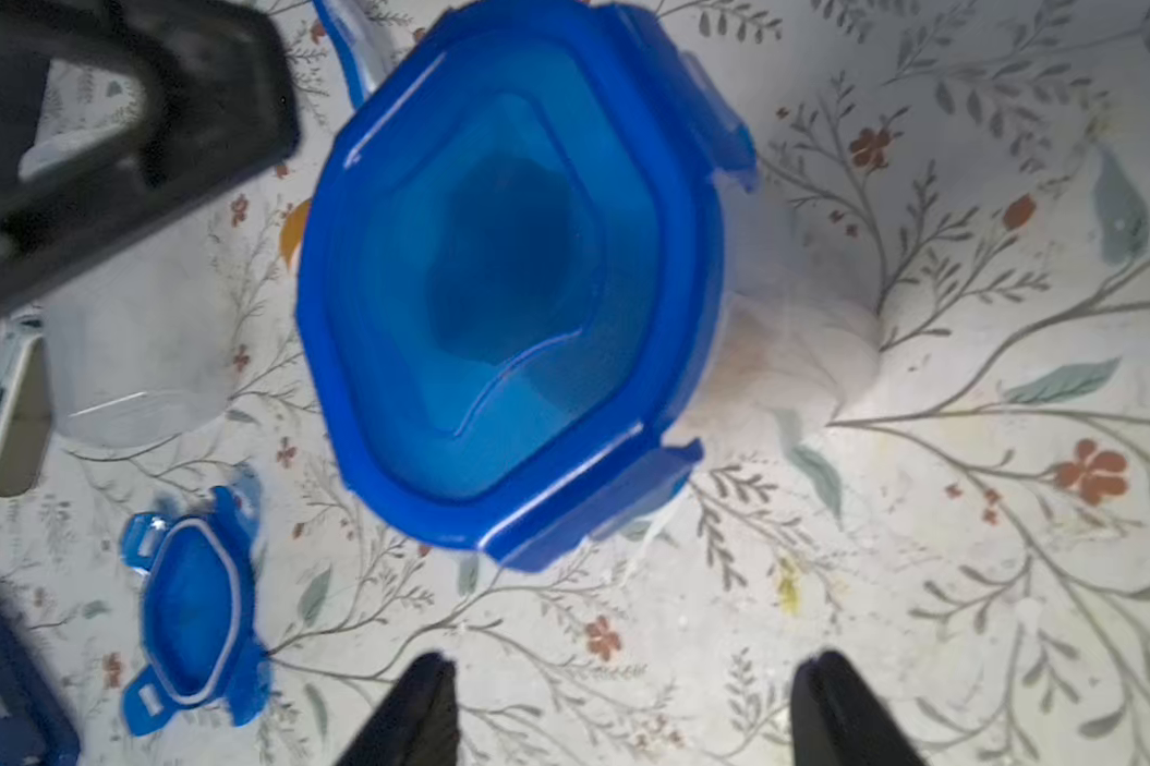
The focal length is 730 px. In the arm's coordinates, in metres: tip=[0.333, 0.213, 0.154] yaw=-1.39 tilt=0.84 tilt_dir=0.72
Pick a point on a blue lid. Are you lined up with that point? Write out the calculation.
Blue lid: pixel (512, 221)
Spot straight below the gripper: (886, 563)
Gap right in the image ≈ -0.024 m
Gap up in the image ≈ 0.063 m
Image right, in the arm's axes = (cos(yaw), sin(yaw)) = (cos(-1.39), sin(-1.39)) = (0.180, -0.984)
Image up, in the arm's axes = (-sin(yaw), cos(yaw)) = (0.984, 0.180)
Move = gap right * image right + gap up * image up = -0.024 * (0.180, -0.984) + 0.063 * (0.984, 0.180) = (0.058, 0.035) m
New position = tip + move = (0.333, 0.213) + (0.058, 0.035) = (0.391, 0.248) m
Length of the move = sqrt(0.058^2 + 0.035^2) = 0.068 m
Lined up (within 0.02 m)? 0.068 >= 0.02, so no
